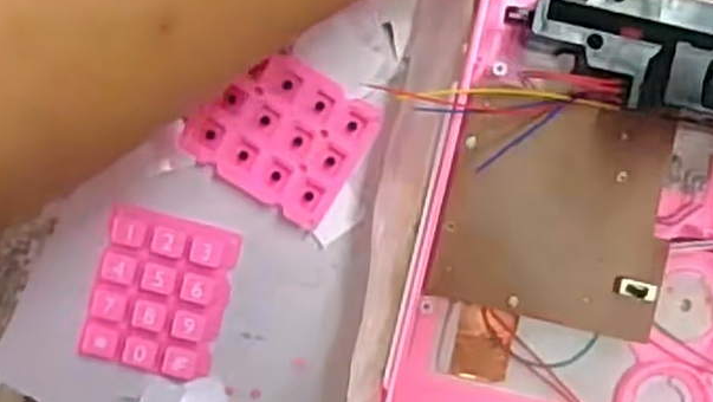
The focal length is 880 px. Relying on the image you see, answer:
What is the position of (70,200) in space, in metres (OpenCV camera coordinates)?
(-0.107, 0.000, 0.334)

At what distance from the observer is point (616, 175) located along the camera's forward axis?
285 mm

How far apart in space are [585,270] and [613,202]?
24 mm

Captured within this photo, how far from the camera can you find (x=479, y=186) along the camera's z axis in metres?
0.29

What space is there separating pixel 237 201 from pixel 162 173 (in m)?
0.03

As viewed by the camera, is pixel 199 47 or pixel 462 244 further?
pixel 462 244

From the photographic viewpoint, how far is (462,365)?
29.7cm

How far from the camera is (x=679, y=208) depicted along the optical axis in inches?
11.48

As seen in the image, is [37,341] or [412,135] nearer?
[412,135]

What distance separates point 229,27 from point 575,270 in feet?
0.47

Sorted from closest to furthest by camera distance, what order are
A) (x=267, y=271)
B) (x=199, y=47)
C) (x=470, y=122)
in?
(x=199, y=47) < (x=470, y=122) < (x=267, y=271)

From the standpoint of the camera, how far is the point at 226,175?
1.066 feet

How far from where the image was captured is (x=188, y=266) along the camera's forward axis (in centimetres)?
32.6

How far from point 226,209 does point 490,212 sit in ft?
0.33

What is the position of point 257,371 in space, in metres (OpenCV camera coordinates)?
(-0.037, 0.065, 0.335)

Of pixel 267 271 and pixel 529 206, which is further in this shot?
pixel 267 271

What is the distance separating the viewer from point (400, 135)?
29.3 cm

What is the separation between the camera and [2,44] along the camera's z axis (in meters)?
0.19

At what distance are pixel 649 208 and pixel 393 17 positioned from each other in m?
0.11

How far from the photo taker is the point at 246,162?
0.32 metres

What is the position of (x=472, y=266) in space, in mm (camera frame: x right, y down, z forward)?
(38, 21, 287)

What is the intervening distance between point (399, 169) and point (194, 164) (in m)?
0.08

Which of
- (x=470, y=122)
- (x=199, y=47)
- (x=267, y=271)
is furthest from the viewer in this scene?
(x=267, y=271)
